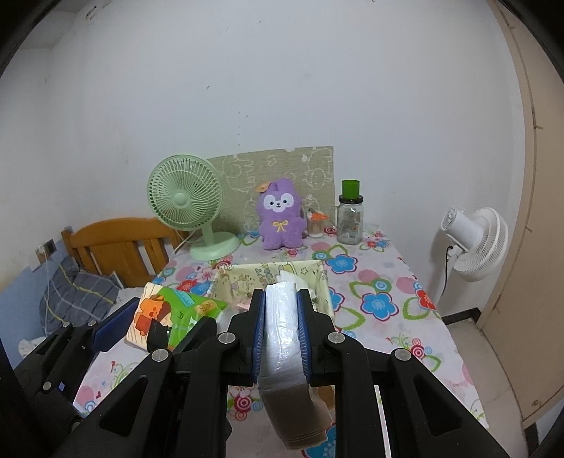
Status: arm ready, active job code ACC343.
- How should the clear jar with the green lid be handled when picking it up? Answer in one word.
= Carefully
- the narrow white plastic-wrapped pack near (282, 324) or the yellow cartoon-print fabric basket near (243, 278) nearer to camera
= narrow white plastic-wrapped pack
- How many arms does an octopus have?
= Eight arms
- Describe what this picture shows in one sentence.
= A black gripper holds a white plastic-wrapped pack in front of a table with a floral cloth, where a fan, a plush toy, a jar and a printed basket stand near a pale wall.
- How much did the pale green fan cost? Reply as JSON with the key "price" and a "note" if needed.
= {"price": null, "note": "The price can't be told from the photo."}
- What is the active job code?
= It's ACC343.
